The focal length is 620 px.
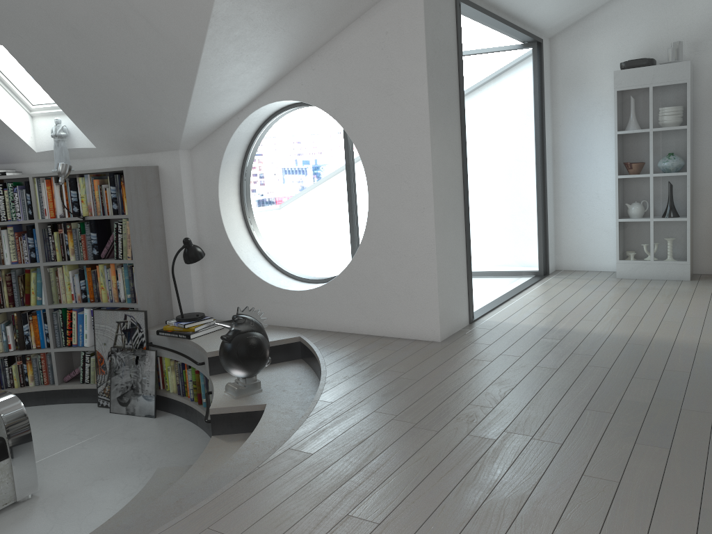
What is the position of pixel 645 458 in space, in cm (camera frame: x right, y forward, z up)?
(114, 242, -82)

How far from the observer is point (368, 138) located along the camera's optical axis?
14.2ft

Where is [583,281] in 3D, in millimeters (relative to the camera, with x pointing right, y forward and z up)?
(2224, 6020, -320)

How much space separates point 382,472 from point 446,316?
1979 mm

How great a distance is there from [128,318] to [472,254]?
2396 cm

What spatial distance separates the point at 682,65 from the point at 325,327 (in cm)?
395

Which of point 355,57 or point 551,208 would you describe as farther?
point 551,208

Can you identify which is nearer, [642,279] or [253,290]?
[253,290]

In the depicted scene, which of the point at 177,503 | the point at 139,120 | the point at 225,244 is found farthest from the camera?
the point at 225,244

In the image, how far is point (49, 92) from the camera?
15.5 feet

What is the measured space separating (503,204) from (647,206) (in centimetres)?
589

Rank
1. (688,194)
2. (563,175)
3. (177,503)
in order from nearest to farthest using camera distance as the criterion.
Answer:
(177,503) < (688,194) < (563,175)

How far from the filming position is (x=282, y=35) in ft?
13.2

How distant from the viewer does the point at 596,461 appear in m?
2.42

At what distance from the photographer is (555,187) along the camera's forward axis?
663 centimetres

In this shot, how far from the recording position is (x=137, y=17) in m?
3.64

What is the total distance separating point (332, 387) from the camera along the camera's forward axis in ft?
11.4

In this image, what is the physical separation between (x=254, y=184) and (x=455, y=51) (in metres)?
30.9

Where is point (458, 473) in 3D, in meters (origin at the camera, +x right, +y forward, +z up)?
(0.40, 2.39, -0.87)

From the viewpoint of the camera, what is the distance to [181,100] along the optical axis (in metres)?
4.40

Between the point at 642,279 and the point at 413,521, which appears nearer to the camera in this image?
the point at 413,521

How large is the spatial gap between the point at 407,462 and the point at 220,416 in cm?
162

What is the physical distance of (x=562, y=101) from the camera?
21.3ft
